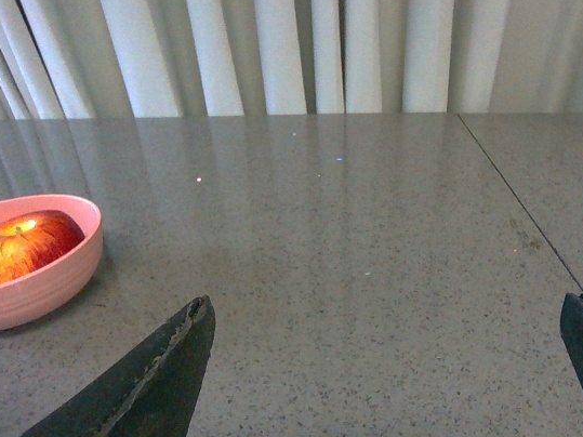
**Is the apple leftward or rightward of the gripper? Answer in JSON.**
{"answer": "left"}

**how much do we shift the wrist sideways to center the fingers on the bowl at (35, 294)
Use inches. Answer in JSON. Positive means right.**
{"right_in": -8.1}

**How much more forward travel do the fingers need to be level with the bowl? Use inches. Answer in JSON.**
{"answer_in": 5.3}

**Distance from the jaw tips to the apple along the approach axis? Use inches. Answer in JSON.**
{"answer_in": 6.8}

